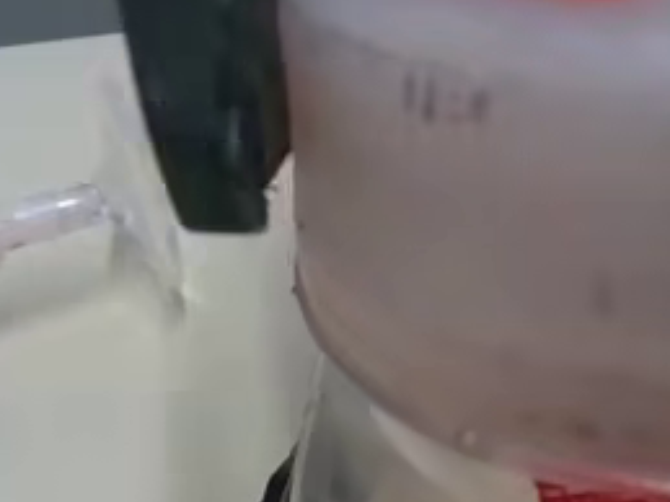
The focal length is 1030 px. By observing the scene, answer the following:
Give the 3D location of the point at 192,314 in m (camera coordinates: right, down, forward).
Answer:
(-0.045, 0.021, 0.344)

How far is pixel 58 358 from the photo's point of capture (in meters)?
0.34

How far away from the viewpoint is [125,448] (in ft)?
0.97

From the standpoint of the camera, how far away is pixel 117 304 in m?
0.35

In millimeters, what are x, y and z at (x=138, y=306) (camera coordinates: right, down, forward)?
(-64, 19, 352)

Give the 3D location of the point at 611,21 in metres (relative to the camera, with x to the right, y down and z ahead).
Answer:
(0.016, -0.013, 0.058)

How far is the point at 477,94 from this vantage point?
5.9 cm

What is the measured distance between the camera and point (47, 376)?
0.33 m

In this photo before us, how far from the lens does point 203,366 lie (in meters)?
0.32

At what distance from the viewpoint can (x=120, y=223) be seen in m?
0.39

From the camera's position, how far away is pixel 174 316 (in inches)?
13.54

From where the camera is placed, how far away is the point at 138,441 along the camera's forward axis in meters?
0.30
